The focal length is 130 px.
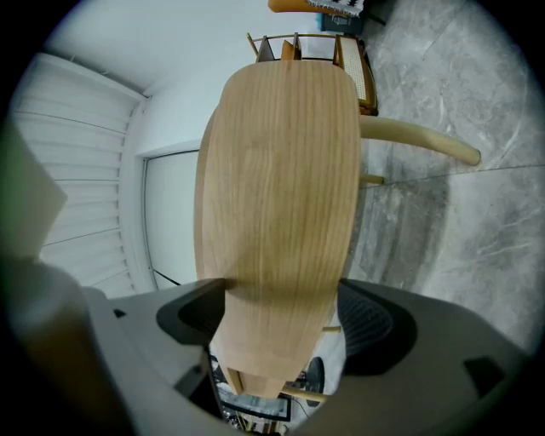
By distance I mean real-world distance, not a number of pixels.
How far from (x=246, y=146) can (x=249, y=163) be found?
12mm

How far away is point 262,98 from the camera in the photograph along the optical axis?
2.83 inches

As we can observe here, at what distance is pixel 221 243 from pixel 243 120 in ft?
0.293

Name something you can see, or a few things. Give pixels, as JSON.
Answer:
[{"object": "floor", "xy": [460, 222]}, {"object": "worktop leg", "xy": [416, 140]}]

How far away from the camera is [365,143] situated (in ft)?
2.180

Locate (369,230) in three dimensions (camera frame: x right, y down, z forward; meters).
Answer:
(0.509, 0.069, 0.616)

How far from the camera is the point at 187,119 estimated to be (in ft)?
3.068

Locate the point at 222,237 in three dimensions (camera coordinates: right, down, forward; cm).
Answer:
(-3.8, 1.4, 8.8)

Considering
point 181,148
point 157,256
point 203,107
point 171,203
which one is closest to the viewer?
point 203,107

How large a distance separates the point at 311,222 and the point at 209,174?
7.8 cm

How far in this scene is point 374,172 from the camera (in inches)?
23.52

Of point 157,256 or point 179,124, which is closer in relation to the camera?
point 179,124

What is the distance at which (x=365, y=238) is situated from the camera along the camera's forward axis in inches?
25.19

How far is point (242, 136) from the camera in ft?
0.254

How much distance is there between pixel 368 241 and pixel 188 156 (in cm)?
179.9

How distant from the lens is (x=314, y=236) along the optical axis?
2.96 inches

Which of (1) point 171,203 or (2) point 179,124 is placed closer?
(2) point 179,124

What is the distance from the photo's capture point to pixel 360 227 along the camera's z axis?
73.2cm
